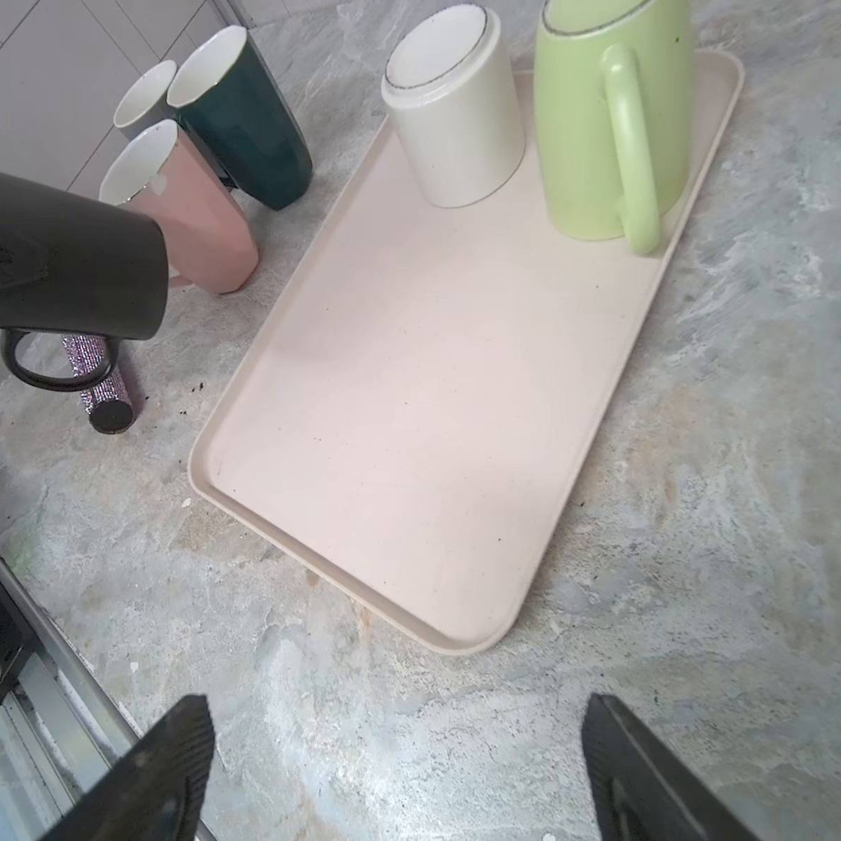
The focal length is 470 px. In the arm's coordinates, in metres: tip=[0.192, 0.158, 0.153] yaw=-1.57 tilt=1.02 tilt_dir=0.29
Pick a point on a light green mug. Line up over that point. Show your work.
Light green mug: at (611, 48)
Spot straight below the gripper: (524, 720)
Offset right in the picture ≈ 0.092 m
Offset up in the picture ≈ 0.248 m
Picture right, in the arm's axes = (cos(yaw), sin(yaw)) = (cos(-1.57), sin(-1.57)) = (0.001, -1.000)
Picture up, in the arm's axes = (-sin(yaw), cos(yaw)) = (1.000, 0.001)
Move = offset right · picture right + offset up · picture up = 0.092 · (0.001, -1.000) + 0.248 · (1.000, 0.001) = (0.248, -0.092) m
Goal = tip + move = (0.192, 0.158) + (0.248, -0.092) = (0.440, 0.066) m
Distance to move = √(0.248² + (-0.092)²) = 0.265 m
Already lined up (within 0.02 m)? 0.265 ≥ 0.02, so no
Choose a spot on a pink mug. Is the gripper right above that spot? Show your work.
Pink mug: at (162, 182)
Spot straight below the gripper: (524, 720)
Offset right in the picture ≈ -0.199 m
Offset up in the picture ≈ 0.332 m
Picture right, in the arm's axes = (cos(yaw), sin(yaw)) = (cos(-1.57), sin(-1.57)) = (0.001, -1.000)
Picture up, in the arm's axes = (-sin(yaw), cos(yaw)) = (1.000, 0.001)
Move = offset right · picture right + offset up · picture up = -0.199 · (0.001, -1.000) + 0.332 · (1.000, 0.001) = (0.332, 0.199) m
Goal = tip + move = (0.192, 0.158) + (0.332, 0.199) = (0.524, 0.357) m
Distance to move = √(0.332² + 0.199²) = 0.387 m
Lined up (within 0.02 m)? 0.387 ≥ 0.02, so no
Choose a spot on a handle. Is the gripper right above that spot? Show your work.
Handle: at (639, 212)
Spot straight below the gripper: (524, 720)
Offset right in the picture ≈ 0.095 m
Offset up in the picture ≈ 0.209 m
Picture right, in the arm's axes = (cos(yaw), sin(yaw)) = (cos(-1.57), sin(-1.57)) = (0.001, -1.000)
Picture up, in the arm's axes = (-sin(yaw), cos(yaw)) = (1.000, 0.001)
Move = offset right · picture right + offset up · picture up = 0.095 · (0.001, -1.000) + 0.209 · (1.000, 0.001) = (0.209, -0.095) m
Goal = tip + move = (0.192, 0.158) + (0.209, -0.095) = (0.401, 0.063) m
Distance to move = √(0.209² + (-0.095)²) = 0.230 m
Lined up (within 0.02 m)? 0.230 ≥ 0.02, so no
